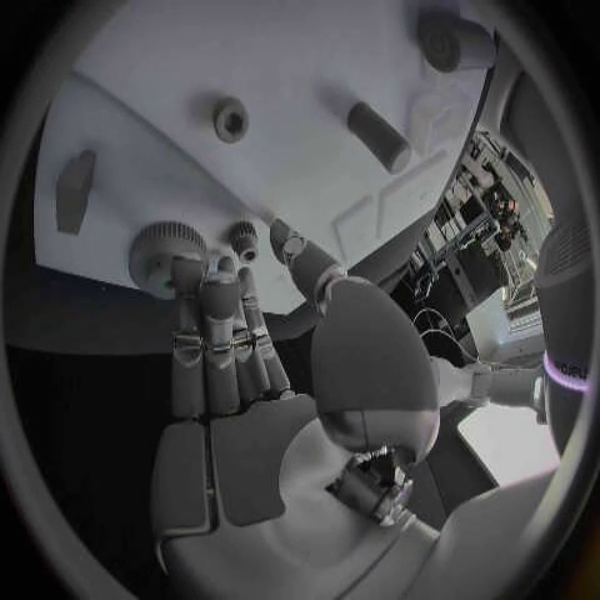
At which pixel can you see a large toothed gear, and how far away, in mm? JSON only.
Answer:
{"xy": [163, 250], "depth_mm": 84}

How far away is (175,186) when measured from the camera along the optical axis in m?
0.072

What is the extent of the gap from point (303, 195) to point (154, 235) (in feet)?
0.347

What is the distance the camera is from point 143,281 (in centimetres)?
9.4

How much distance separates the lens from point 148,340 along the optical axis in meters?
0.187

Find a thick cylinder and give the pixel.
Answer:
(450, 43)

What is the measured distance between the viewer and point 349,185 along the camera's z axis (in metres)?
0.134

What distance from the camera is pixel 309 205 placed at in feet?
0.441

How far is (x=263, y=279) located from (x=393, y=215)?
0.203 m

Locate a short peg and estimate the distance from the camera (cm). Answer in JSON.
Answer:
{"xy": [379, 136], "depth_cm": 5.9}

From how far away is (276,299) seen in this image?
0.941ft

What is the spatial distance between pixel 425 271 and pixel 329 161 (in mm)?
1351

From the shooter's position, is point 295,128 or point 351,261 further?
point 351,261

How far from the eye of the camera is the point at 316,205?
0.139m

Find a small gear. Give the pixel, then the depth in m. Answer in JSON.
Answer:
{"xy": [240, 233], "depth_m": 0.118}

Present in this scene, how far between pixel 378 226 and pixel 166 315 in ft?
0.992

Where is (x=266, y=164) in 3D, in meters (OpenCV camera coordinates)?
(-0.016, -0.062, 0.085)

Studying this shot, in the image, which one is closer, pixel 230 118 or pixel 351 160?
pixel 230 118

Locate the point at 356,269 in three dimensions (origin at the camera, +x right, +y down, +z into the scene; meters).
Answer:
(0.144, -0.057, 0.374)

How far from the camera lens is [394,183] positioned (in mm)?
154

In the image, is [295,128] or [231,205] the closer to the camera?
[295,128]
